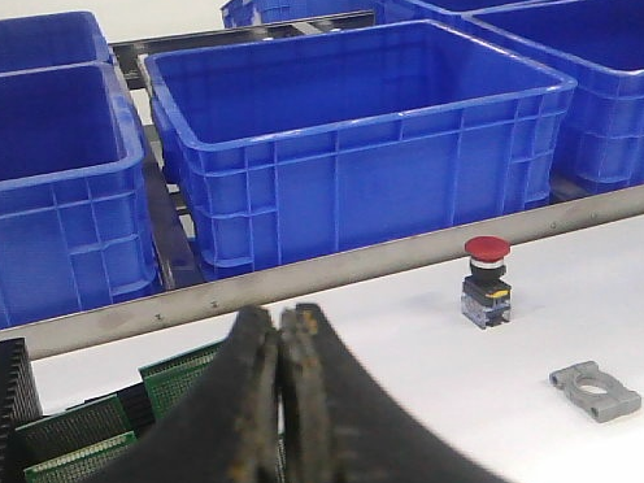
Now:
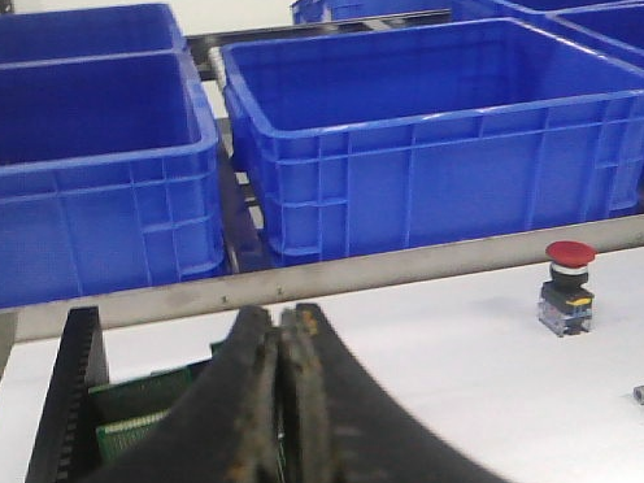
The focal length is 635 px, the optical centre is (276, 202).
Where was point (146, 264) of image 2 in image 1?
[75, 287]
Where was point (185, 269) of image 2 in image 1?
[116, 289]
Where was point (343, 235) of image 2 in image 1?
[274, 243]
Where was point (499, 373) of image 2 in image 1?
[427, 369]
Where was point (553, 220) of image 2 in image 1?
[475, 215]
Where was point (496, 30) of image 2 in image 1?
[416, 32]
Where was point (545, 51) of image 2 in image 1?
[462, 51]
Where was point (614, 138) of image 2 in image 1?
[525, 134]
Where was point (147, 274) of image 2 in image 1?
[77, 298]
